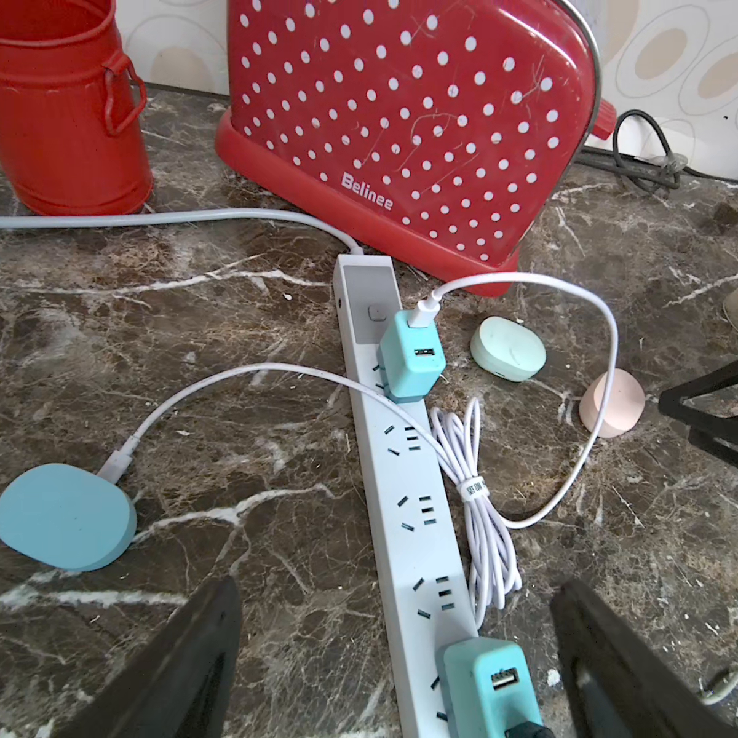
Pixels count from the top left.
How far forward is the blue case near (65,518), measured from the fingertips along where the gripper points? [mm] 86
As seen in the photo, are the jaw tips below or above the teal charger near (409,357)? Below
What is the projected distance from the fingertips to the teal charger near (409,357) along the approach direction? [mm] 150
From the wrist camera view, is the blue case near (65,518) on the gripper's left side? Yep
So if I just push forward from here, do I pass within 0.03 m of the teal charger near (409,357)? Yep
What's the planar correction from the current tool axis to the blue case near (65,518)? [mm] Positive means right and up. [-159, -64]
